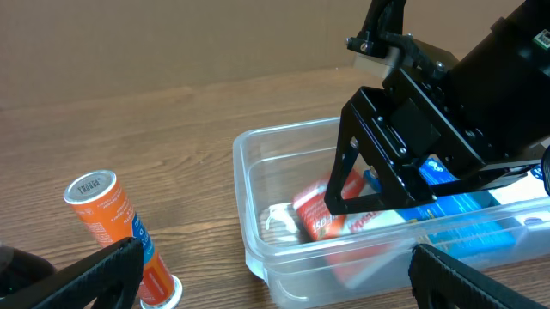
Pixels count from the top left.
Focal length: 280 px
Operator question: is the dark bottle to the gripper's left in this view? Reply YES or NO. YES
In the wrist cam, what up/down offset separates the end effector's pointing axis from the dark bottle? down 8.2 cm
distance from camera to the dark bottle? about 19.1 cm
